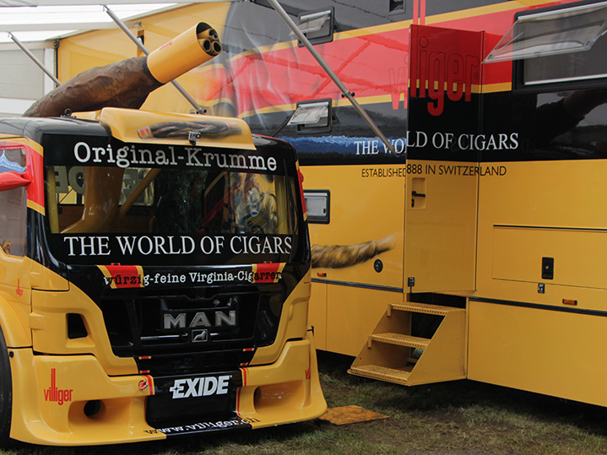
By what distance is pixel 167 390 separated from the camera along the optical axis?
5029 mm

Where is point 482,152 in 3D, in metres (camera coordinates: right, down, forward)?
(1.48, -0.62, 6.75)

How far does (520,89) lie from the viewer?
21.3 feet

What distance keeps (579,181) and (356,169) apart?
1949 mm

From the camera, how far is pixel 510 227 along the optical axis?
6512mm

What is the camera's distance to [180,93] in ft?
29.3

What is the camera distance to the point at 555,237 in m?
6.22

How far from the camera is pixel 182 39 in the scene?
535 cm

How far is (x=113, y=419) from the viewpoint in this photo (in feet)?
16.1

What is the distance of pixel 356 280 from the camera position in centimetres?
723

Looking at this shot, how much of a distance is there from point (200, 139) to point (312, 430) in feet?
7.30

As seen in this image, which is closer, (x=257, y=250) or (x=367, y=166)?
(x=257, y=250)

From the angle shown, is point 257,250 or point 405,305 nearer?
point 257,250

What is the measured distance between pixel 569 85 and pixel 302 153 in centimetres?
265

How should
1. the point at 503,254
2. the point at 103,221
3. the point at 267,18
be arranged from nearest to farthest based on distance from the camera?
the point at 103,221 < the point at 503,254 < the point at 267,18

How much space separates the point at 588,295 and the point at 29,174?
3985 mm

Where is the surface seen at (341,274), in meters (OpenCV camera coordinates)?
(0.35, 0.43, 7.40)

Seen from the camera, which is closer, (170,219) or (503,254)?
(170,219)

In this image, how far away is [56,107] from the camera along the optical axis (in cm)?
616

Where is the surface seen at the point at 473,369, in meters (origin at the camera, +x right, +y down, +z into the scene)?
(1.38, 1.16, 6.66)

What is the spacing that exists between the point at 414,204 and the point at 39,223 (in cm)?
306

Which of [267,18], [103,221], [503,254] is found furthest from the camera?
[267,18]

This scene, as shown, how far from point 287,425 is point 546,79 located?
3.28m
